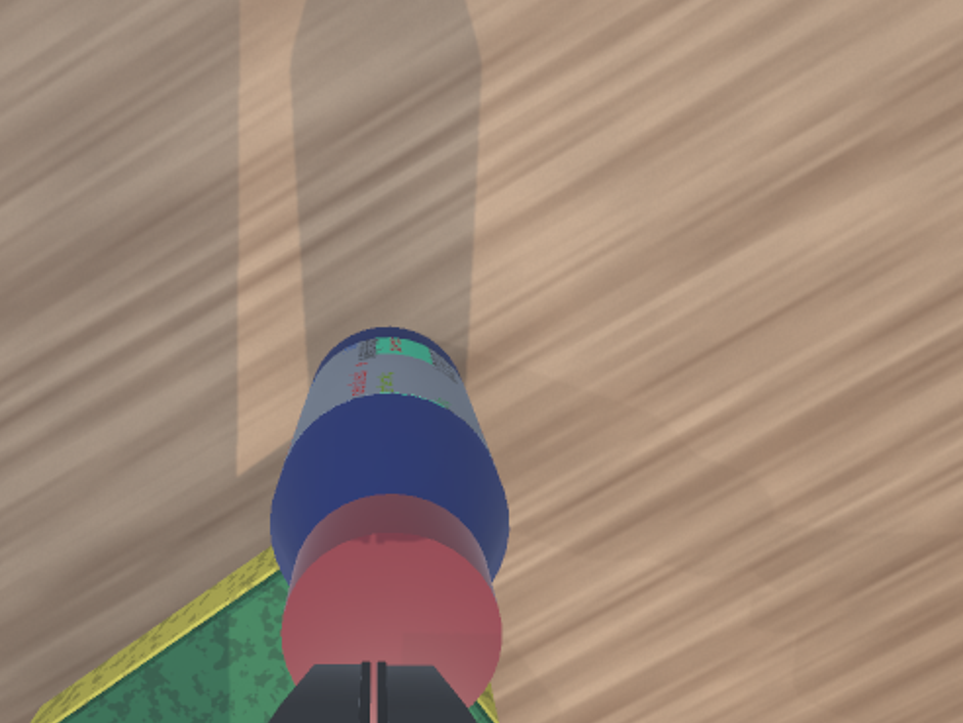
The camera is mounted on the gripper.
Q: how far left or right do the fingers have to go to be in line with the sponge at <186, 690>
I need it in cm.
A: left: 4.8 centimeters
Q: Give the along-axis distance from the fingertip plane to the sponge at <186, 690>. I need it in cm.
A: approx. 9.6 centimeters
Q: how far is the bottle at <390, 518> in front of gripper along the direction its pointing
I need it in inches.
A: approx. 0.7 inches
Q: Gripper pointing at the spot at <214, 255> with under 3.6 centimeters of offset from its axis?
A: no
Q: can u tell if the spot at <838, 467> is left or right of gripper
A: right
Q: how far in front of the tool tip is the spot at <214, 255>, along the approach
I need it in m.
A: approx. 0.125 meters
